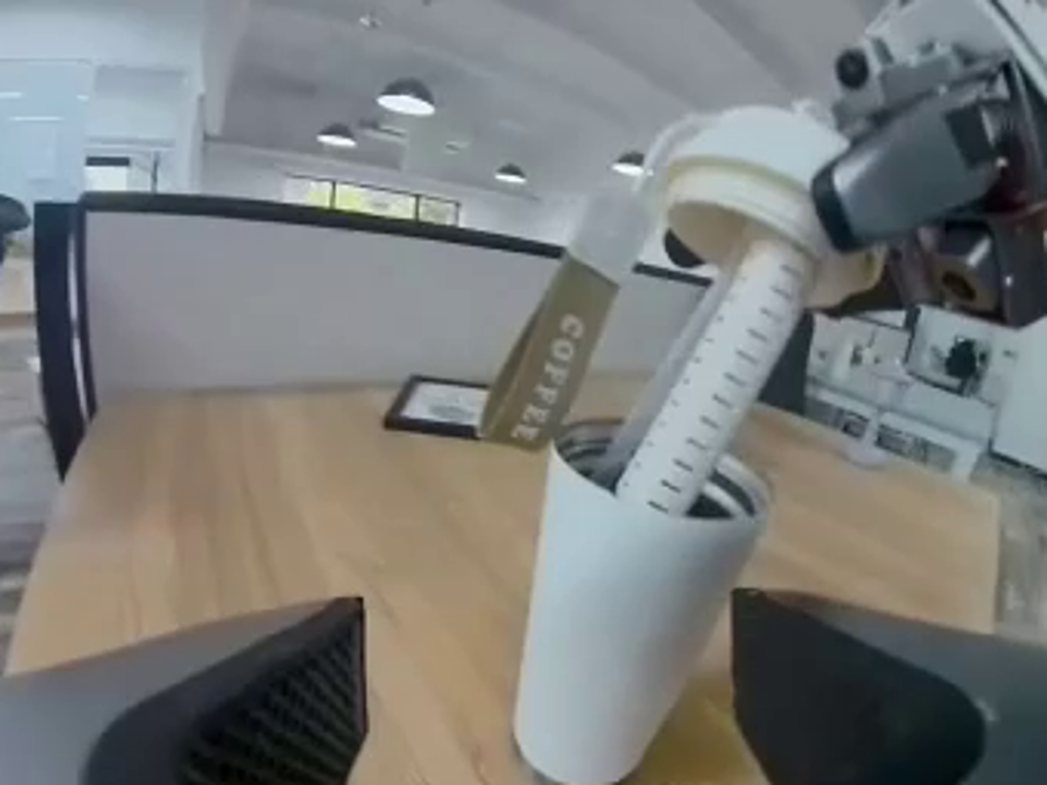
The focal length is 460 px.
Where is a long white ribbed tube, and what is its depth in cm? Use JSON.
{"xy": [743, 340], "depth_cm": 13.2}
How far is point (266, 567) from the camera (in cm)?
29.1
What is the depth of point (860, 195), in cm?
10.6
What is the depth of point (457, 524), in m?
0.397
